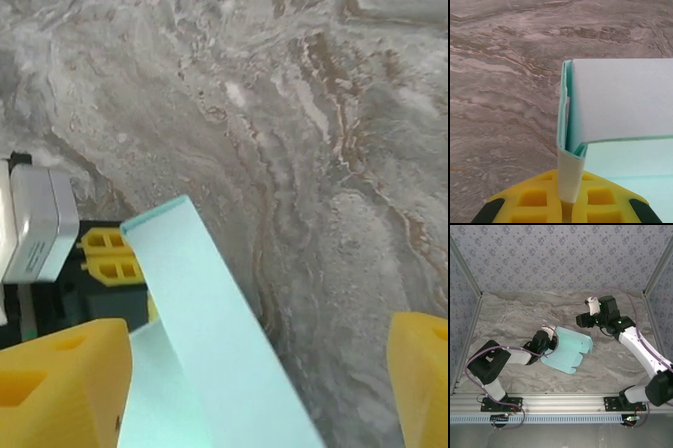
[INFO] the paper box at pixel column 209, row 338 ahead of fingertips along the gripper's pointing direction: 87 millimetres.
[INFO] L/R of the paper box at pixel column 209, row 338 w.r.t. gripper: Left.
